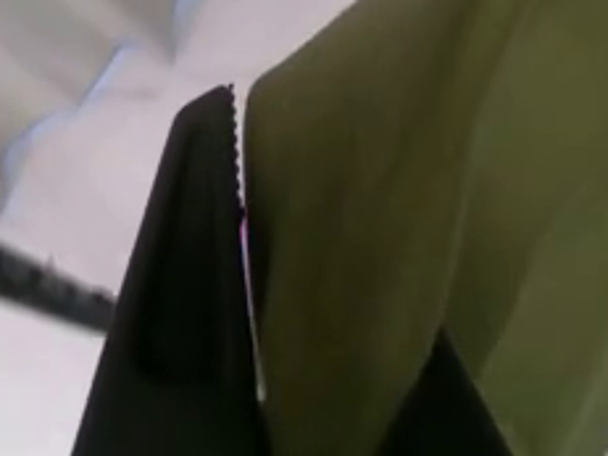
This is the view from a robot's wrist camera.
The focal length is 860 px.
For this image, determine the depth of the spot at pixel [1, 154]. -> roughly 144 cm
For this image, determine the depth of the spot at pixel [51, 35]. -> roughly 134 cm
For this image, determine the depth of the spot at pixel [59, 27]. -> roughly 133 cm
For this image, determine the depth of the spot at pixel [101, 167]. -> roughly 141 cm
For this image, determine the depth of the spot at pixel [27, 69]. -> roughly 134 cm
